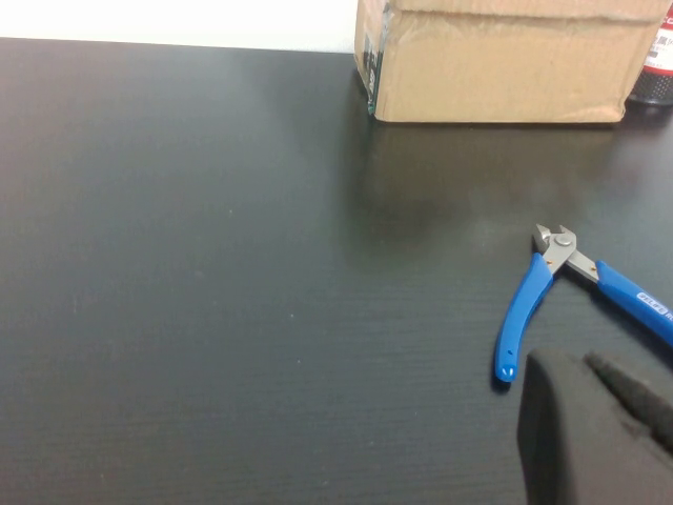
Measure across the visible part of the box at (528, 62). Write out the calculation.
Real span: about 22.6 cm
Opposite edges: (354, 62), (645, 62)
Span in pixels = 645 - 354 = 291 px
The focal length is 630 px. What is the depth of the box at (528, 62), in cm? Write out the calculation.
Depth = focal length * real span / span in pixels = 630 * 22.6 / 291 = 48.9 cm
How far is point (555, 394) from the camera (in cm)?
9.3
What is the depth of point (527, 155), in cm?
44.7
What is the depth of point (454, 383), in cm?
28.2
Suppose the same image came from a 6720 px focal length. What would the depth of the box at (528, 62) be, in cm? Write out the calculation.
Depth = focal length * real span / span in pixels = 6720 * 22.6 / 291 = 521.9 cm
